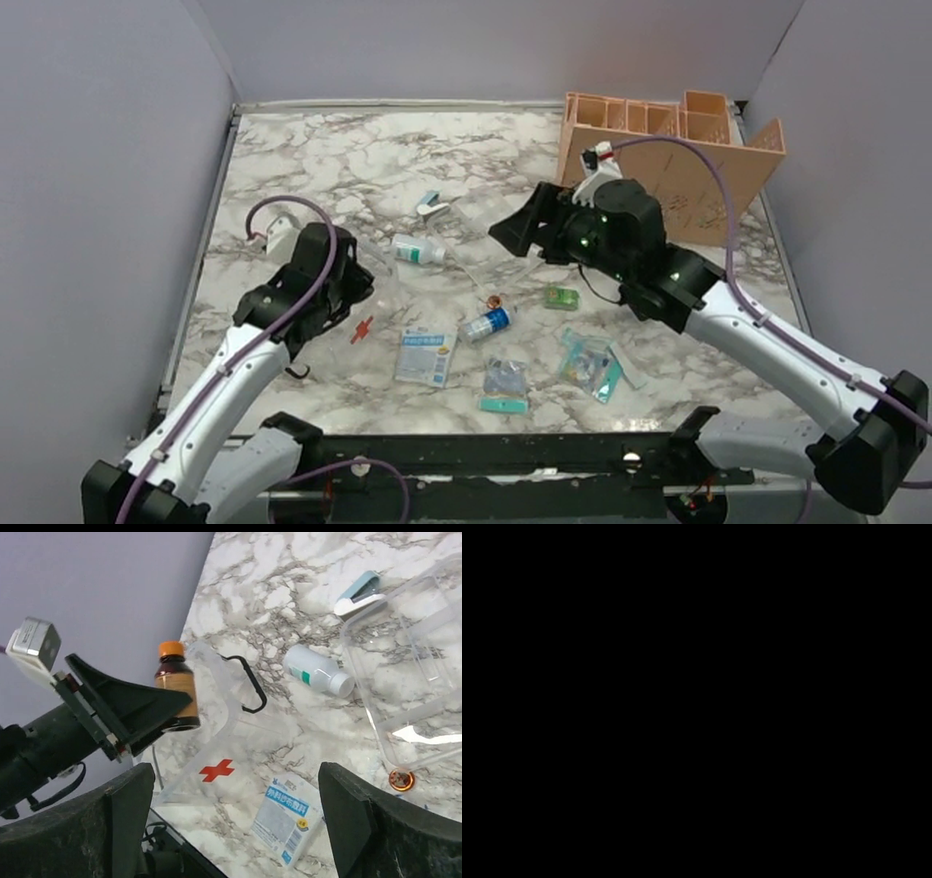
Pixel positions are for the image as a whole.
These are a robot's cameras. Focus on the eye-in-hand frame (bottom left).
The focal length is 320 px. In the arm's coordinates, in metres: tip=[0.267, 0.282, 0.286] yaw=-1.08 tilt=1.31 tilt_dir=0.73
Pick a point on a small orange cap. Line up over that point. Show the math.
Small orange cap: pixel (402, 779)
Spot straight below the gripper: (412, 807)
Error right in the image ≈ -0.004 m
Error up in the image ≈ 0.029 m
Image right, in the arm's axes = (cos(yaw), sin(yaw)) = (cos(-1.08), sin(-1.08)) = (0.471, -0.882)
Image up, in the arm's axes = (-sin(yaw), cos(yaw)) = (0.882, 0.471)
Move = error right × image right + error up × image up = -0.004 × (0.471, -0.882) + 0.029 × (0.882, 0.471) = (0.024, 0.017) m
Goal = tip + move = (0.267, 0.282) + (0.024, 0.017) = (0.291, 0.299) m
Length of the move = √(0.024² + 0.017²) = 0.029 m
Already lined up (within 0.02 m)? 0.029 ≥ 0.02, so no
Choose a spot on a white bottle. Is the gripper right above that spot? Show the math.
White bottle: pixel (314, 673)
Spot straight below the gripper: (412, 807)
Error right in the image ≈ -0.075 m
Error up in the image ≈ 0.169 m
Image right, in the arm's axes = (cos(yaw), sin(yaw)) = (cos(-1.08), sin(-1.08)) = (0.471, -0.882)
Image up, in the arm's axes = (-sin(yaw), cos(yaw)) = (0.882, 0.471)
Move = error right × image right + error up × image up = -0.075 × (0.471, -0.882) + 0.169 × (0.882, 0.471) = (0.114, 0.146) m
Goal = tip + move = (0.267, 0.282) + (0.114, 0.146) = (0.381, 0.428) m
Length of the move = √(0.114² + 0.146²) = 0.185 m
Lined up (within 0.02 m)? 0.185 ≥ 0.02, so no
